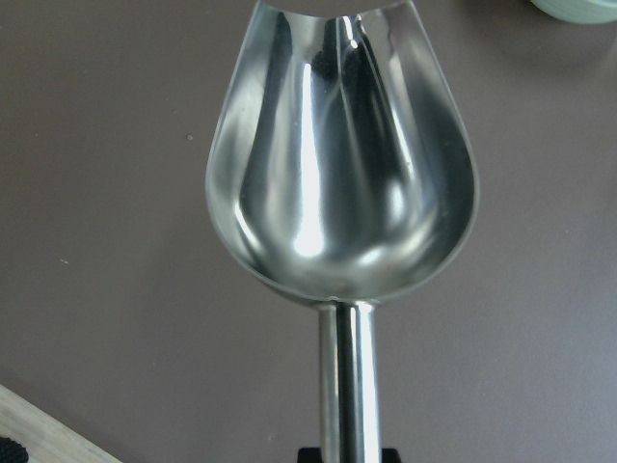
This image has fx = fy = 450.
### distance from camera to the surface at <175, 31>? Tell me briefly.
Its depth is about 33.7 cm.

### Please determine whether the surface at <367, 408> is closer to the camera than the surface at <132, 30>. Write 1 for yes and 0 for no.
1

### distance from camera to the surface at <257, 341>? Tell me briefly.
About 31.0 cm.

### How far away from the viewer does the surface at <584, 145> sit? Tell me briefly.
34.1 cm.

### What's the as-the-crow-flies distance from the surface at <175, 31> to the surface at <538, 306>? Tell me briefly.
Just about 33.7 cm.

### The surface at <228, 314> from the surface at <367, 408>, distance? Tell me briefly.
Estimated: 21.6 cm.

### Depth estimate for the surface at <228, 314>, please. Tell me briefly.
31.2 cm, roughly.

